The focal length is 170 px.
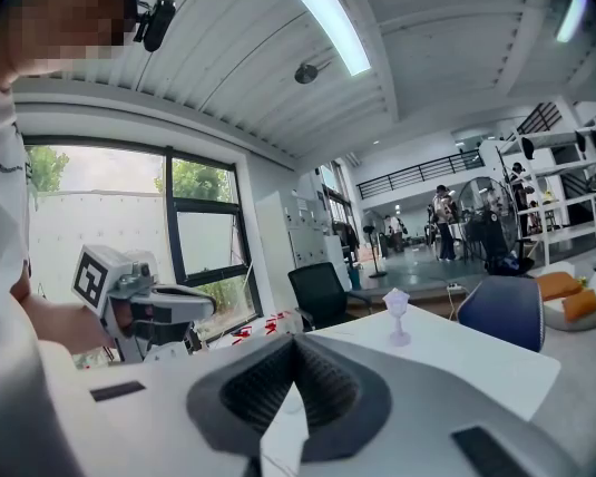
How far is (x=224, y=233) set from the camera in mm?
2079

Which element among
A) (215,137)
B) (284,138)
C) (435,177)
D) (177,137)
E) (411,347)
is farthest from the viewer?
(435,177)

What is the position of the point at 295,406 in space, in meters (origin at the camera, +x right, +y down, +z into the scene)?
(-0.004, 0.404, 0.296)

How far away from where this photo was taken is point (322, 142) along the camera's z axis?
2728 millimetres

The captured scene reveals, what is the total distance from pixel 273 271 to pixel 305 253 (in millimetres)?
439

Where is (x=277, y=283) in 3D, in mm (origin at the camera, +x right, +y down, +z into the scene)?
(-235, 530, 1916)

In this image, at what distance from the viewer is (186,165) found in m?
1.757

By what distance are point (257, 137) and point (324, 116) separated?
1.010 meters

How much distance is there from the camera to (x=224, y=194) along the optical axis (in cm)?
217.7

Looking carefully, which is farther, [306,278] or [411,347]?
[306,278]

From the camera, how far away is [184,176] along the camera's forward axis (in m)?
1.714

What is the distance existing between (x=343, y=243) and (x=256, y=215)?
243.0cm

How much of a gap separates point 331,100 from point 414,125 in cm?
130.1

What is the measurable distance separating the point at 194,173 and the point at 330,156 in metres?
2.109

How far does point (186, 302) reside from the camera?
0.159 meters

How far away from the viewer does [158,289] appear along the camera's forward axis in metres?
0.198

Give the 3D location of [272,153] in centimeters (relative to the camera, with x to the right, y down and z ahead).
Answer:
(-40.3, -136.7, 253.4)

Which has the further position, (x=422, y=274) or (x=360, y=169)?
(x=360, y=169)

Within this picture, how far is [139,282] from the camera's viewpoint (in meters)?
0.171

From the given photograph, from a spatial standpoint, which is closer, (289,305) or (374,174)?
(289,305)

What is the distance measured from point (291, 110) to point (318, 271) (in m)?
2.013

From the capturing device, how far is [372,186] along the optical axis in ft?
18.267

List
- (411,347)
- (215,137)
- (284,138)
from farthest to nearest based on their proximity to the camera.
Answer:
(284,138)
(215,137)
(411,347)
